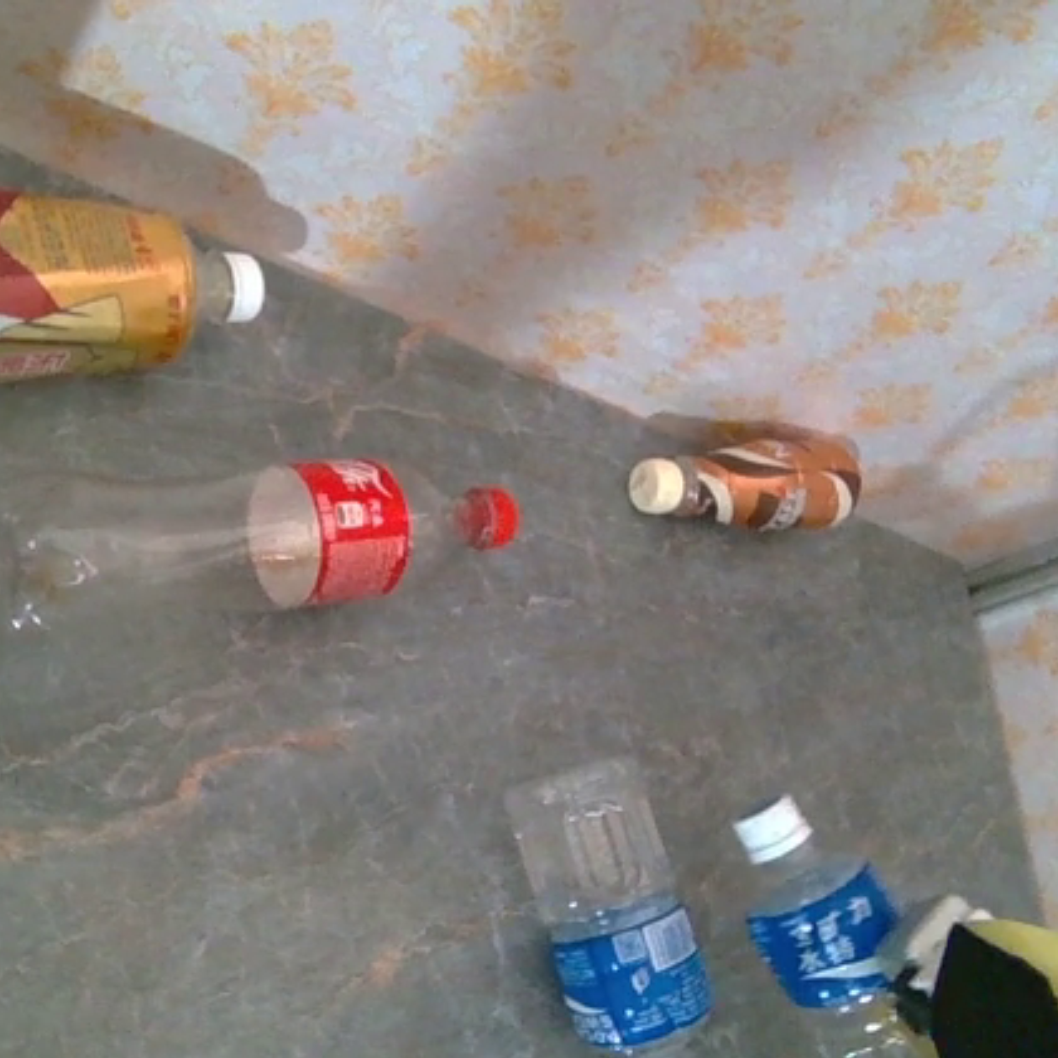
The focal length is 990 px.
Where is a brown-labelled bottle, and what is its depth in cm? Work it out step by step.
Pixel: (767, 487)
Edges: (745, 439), (745, 530)
Span in pixels = 530 - 439 = 91 px
True span: about 5.8 cm
Distance = focal length * true span / span in pixels = 990 * 5.8 / 91 = 63.1 cm
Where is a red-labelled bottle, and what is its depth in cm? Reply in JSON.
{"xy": [306, 530], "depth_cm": 40.1}
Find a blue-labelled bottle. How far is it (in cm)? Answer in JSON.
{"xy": [620, 938], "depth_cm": 42.5}
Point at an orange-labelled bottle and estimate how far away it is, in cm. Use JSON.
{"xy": [1, 280], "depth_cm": 35.8}
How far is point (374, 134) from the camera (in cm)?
45.7
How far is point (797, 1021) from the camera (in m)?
0.546
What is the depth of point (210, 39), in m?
0.413
